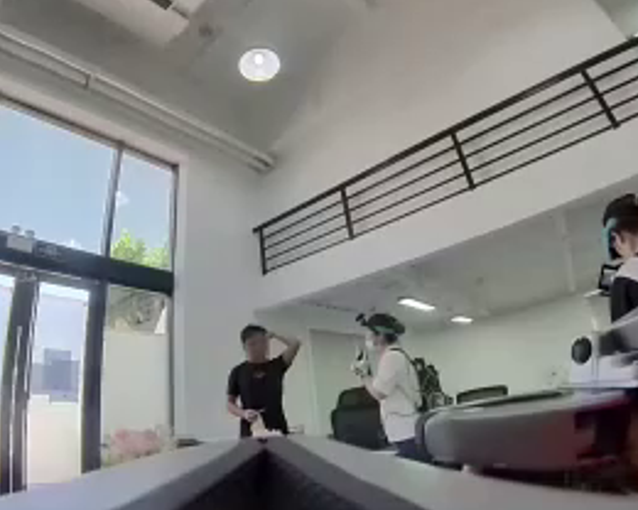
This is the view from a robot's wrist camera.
At what distance from the camera does pixel 30,74 appear? Give it in centimetres. A rough figure will do.

328 cm

I want to know how far pixel 11,329 is from pixel 462,94. Give it in centimetres. A rough figure will do.

564 cm

So how far is pixel 15,319 from pixel 30,74? Give it in centimetres. A rough figure will do.

291 cm

Is the distance from the camera to pixel 15,319 smaller than the distance from the camera to pixel 555,283?

yes

Tell me the distance between the camera and pixel 57,339. Give it in centimetres. A rough figure will do.

319 cm

What is the depth value of pixel 11,329? Give it in centimetres. A rough figure will do.

284 cm

